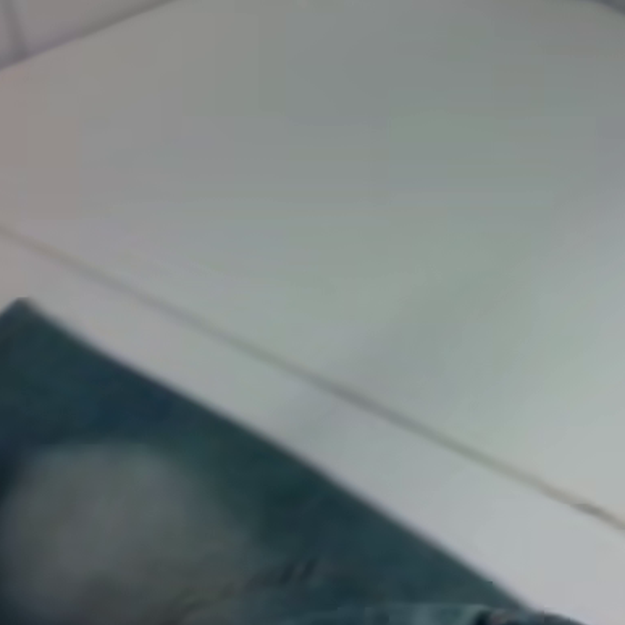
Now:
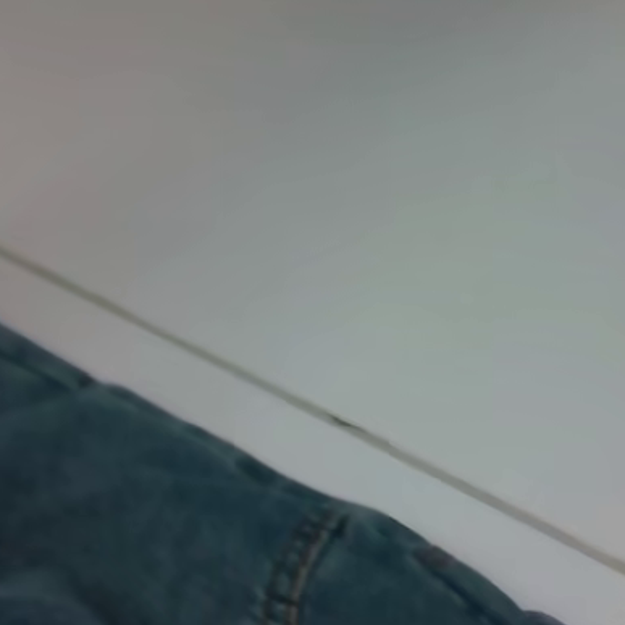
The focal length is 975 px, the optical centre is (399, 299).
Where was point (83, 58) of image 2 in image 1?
[356, 201]
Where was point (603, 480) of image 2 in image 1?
out of view
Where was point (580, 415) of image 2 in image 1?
out of view
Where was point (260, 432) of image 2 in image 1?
[531, 520]
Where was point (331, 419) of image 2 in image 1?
[591, 508]
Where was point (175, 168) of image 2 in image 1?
[439, 290]
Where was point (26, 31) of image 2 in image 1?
[310, 182]
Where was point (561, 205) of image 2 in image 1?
out of view
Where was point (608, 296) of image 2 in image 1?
out of view
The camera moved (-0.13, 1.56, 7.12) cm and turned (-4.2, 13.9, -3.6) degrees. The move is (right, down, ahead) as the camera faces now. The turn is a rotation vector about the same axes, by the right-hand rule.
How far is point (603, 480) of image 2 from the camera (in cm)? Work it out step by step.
Same point in image 1: out of view, so can't triangulate
Depth ≈ 37.7 cm
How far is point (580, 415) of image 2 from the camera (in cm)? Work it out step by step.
Same point in image 1: out of view, so can't triangulate
Depth ≈ 40.2 cm
